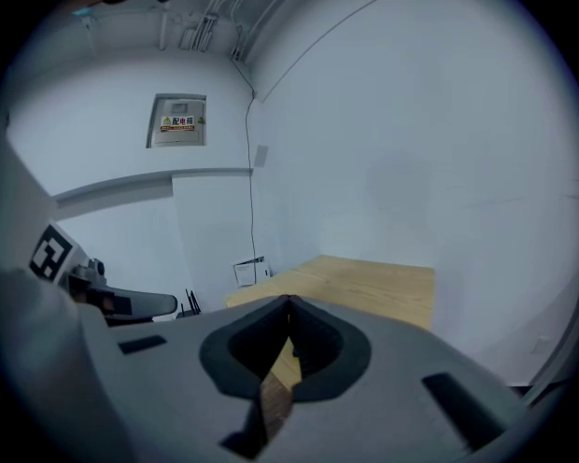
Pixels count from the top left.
Q: The tabletop at x=363, y=282 or point x=210, y=292: which one is nearer the camera?
A: The tabletop at x=363, y=282
Q: what is distance between the tabletop at x=363, y=282 and point x=212, y=109
Roughly is fine. Don't use digits.
A: One hundred sixty centimetres
Q: Kindly provide the distance between point x=379, y=217 and point x=389, y=306. Roughly is fine. Don't use digits.
A: Thirty-seven centimetres
Q: Is point x=389, y=306 more than 50 centimetres from where the picture was taken? (yes/no)
A: No
Q: Which is farther out, point x=379, y=217 or point x=212, y=109?
A: Point x=212, y=109
